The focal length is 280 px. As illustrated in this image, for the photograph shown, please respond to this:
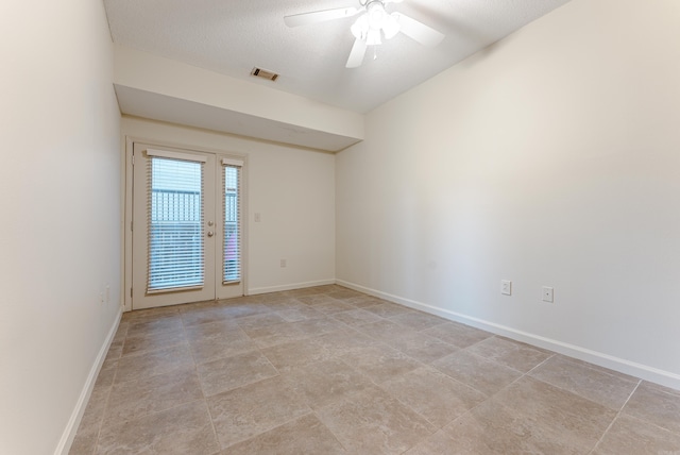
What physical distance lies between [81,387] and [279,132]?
3.11 m

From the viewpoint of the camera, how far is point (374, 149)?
387 centimetres

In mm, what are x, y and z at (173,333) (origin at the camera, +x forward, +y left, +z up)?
(2531, 1507, -958)

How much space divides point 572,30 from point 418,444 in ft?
9.44

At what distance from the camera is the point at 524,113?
2318 mm

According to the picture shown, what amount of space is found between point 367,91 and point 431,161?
116cm

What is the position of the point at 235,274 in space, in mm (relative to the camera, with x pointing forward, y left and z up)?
(3838, 1438, -650)

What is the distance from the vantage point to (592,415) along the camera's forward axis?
4.68 feet

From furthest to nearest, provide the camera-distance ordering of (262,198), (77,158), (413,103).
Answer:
(262,198), (413,103), (77,158)

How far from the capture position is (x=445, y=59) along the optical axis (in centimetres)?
272

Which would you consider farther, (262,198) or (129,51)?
(262,198)

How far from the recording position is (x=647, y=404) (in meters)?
1.51

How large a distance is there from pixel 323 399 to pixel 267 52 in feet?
9.40

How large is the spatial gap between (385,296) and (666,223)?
2.61m

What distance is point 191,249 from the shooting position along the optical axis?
354cm

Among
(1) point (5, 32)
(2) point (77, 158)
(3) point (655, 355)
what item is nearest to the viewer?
(1) point (5, 32)

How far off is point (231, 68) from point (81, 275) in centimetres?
235

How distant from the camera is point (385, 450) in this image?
3.95 feet

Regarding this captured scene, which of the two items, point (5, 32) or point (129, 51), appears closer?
point (5, 32)

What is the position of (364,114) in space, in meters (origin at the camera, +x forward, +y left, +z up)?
(4.02, -0.36, 1.63)

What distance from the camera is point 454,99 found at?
9.31 ft

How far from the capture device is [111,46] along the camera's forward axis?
2.37 meters

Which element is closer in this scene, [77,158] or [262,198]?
[77,158]
